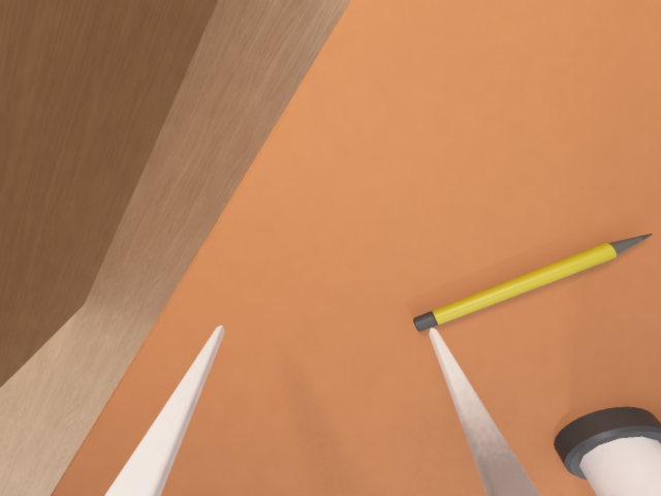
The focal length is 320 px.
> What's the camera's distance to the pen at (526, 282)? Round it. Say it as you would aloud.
eight inches
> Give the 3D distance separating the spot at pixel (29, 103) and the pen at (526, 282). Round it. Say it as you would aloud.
twenty-seven inches
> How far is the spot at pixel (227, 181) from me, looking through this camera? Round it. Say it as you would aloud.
forty-six inches
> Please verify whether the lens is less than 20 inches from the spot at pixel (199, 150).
no
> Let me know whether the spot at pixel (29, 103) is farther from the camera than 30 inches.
no
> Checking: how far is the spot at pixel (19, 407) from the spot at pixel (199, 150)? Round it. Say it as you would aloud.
seventy-eight inches
